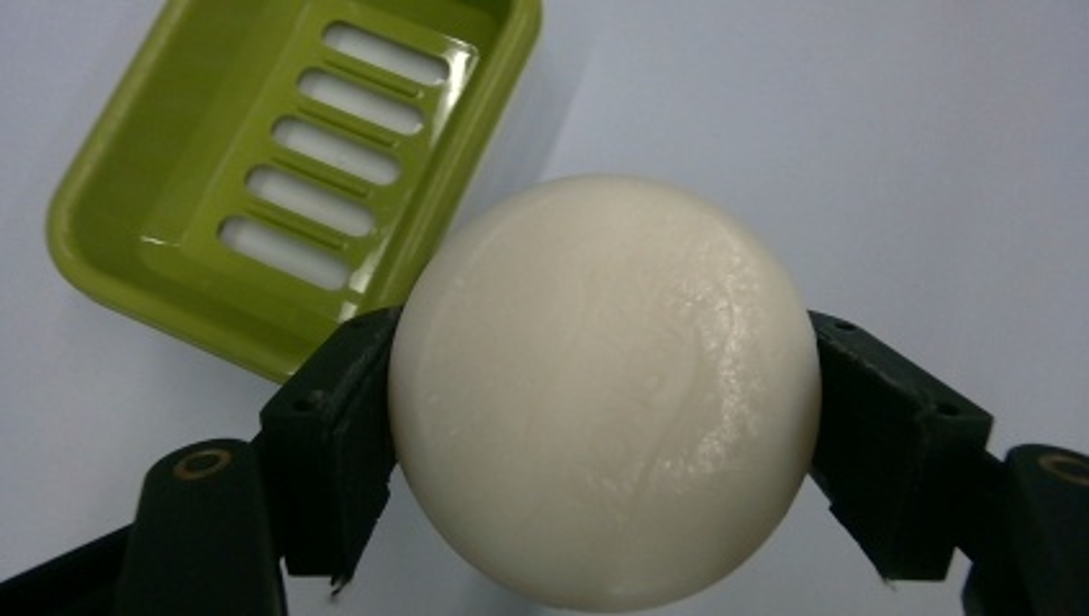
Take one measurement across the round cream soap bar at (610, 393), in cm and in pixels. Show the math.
Physical size ≈ 6.1 cm
Opposite edges: (391, 393), (818, 393)
Apparent size = 818 - 391 = 427 px
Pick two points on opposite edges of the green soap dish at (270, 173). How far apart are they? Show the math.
Physical size ≈ 9.6 cm
Opposite edges: (135, 59), (450, 216)
Apparent size = sqrt((450 - 135)^2 + (216 - 59)^2) = 352 px
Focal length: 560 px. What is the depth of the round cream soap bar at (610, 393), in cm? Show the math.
Distance from the camera = focal length * physical size / apparent size = 560 * 6.1 / 427 = 8.0 cm
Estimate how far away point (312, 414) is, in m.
0.07
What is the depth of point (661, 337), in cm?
7.6
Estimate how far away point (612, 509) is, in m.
0.07
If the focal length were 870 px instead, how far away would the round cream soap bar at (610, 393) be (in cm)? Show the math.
Distance from the camera = focal length * physical size / apparent size = 870 * 6.1 / 427 = 12.4 cm
